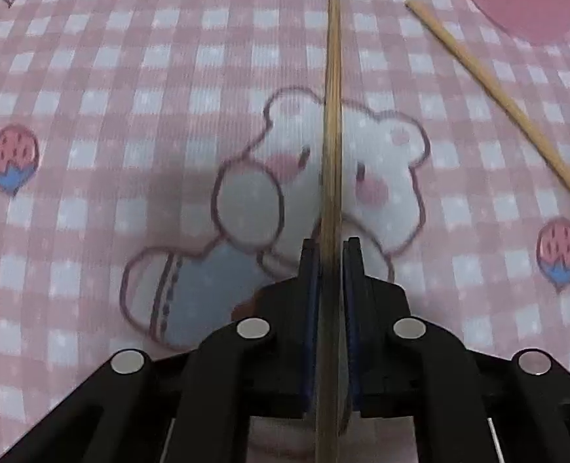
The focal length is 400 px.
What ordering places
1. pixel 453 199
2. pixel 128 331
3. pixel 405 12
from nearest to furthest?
1. pixel 128 331
2. pixel 453 199
3. pixel 405 12

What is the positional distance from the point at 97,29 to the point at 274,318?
157mm

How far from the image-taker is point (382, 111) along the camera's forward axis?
0.157m

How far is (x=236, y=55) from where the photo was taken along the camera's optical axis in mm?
160

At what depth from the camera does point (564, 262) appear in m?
0.142

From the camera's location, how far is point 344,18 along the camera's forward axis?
0.172m

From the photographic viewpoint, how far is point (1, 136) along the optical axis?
5.51 inches

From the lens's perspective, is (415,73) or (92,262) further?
(415,73)

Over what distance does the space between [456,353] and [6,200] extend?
6.23 inches

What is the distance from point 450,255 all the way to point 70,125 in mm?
156

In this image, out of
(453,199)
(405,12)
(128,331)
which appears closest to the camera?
(128,331)

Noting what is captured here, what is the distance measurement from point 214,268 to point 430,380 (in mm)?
83

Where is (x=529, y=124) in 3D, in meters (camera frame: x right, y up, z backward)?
(0.113, 0.046, -0.158)

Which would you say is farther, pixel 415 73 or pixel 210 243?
pixel 415 73

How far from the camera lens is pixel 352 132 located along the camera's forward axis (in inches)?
6.03

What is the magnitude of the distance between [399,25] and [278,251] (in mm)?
126

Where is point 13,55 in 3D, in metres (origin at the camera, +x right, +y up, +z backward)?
(-0.137, 0.076, -0.152)

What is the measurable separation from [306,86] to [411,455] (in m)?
0.147

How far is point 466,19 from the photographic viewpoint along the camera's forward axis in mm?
180

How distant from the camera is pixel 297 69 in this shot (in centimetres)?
16.0

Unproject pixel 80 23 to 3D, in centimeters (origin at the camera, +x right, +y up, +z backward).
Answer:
(-10.3, 9.4, -16.1)

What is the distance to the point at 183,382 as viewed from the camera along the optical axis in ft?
0.252
